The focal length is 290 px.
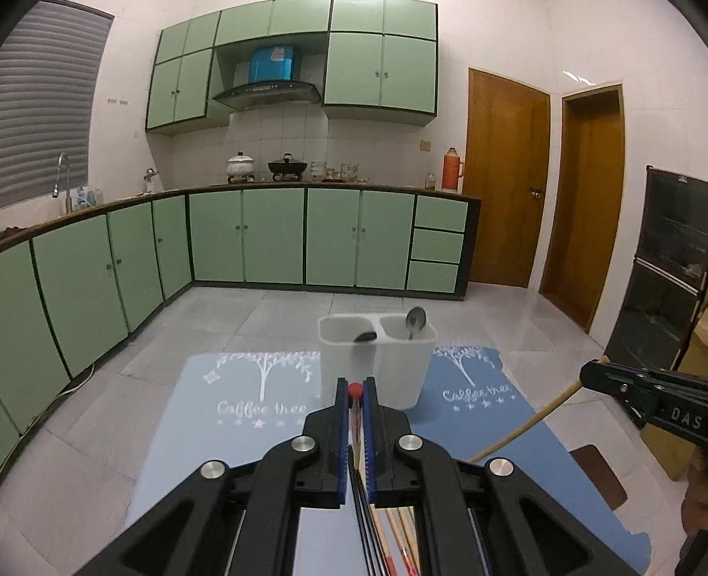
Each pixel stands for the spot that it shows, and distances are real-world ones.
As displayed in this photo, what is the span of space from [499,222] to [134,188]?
3223 mm

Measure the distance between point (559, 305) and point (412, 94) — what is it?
85.39 inches

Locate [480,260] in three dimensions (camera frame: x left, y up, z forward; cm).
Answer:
(-118.9, 27.8, 258.0)

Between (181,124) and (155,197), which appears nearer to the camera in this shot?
(155,197)

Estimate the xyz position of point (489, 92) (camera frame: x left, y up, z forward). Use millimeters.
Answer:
(-1208, 1793, 2007)

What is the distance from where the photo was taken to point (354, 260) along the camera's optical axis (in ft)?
6.749

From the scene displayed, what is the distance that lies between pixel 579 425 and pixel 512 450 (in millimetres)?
1076

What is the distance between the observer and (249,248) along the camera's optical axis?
6.698 feet

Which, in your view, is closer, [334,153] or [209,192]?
[209,192]

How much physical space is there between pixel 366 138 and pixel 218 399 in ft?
7.719

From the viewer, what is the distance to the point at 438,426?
363 millimetres

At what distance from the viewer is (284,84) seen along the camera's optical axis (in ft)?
5.503

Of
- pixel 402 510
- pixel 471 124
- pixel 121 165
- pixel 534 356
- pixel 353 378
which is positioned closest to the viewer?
pixel 402 510

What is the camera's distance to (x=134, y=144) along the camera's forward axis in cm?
167.8

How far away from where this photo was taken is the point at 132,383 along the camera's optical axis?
1.025 m

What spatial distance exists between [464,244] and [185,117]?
2382 millimetres

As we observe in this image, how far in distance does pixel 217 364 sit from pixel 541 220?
2972 mm

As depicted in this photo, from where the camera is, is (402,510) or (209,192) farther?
(209,192)

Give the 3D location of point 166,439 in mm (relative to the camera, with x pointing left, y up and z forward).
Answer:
(250, -196, 292)

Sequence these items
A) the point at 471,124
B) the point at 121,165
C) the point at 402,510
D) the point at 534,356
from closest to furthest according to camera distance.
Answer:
the point at 402,510 → the point at 534,356 → the point at 121,165 → the point at 471,124

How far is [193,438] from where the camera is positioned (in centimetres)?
30.5

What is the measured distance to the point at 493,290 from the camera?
244.3 centimetres

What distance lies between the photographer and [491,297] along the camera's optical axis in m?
2.278
